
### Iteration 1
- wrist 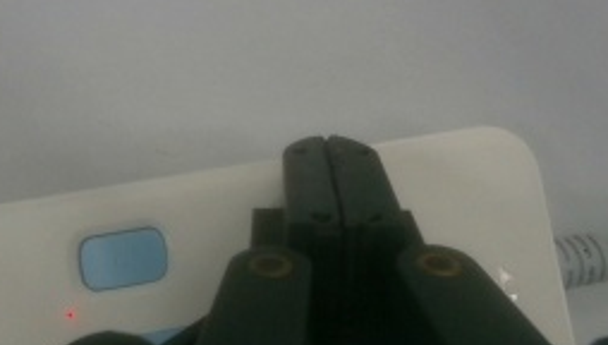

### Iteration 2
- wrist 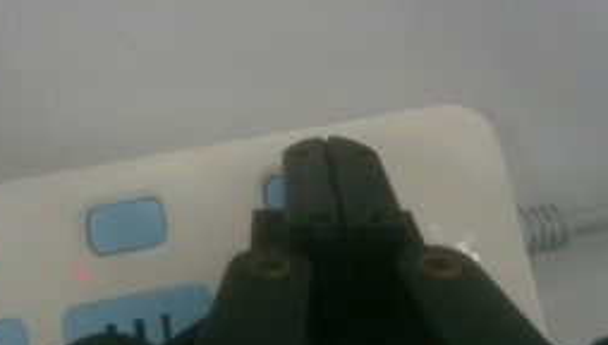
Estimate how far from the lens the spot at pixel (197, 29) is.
Approx. 15.8 centimeters.
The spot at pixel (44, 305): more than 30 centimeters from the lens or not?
Nope.
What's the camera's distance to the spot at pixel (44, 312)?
Approx. 11.7 centimeters.
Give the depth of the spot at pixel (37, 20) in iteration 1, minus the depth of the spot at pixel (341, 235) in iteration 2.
5.8 centimeters.
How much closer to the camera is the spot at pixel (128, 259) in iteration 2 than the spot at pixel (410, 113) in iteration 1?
2.6 centimeters.
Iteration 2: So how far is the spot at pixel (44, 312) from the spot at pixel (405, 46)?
Approx. 12.4 centimeters.
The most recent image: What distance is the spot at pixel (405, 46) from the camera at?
Approx. 16.2 centimeters.
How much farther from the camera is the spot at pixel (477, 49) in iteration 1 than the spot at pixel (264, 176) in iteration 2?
2.4 centimeters.
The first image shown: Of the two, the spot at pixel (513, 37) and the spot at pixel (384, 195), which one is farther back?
The spot at pixel (513, 37).
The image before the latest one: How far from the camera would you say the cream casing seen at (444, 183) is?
Approx. 11.5 centimeters.
